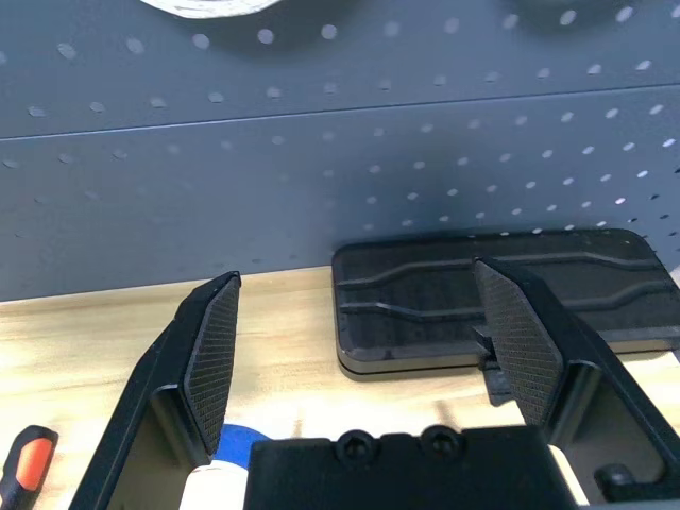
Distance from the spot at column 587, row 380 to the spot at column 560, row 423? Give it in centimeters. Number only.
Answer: 1.2
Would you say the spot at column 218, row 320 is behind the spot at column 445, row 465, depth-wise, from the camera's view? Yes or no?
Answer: yes
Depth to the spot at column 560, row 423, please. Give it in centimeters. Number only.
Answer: 8.4
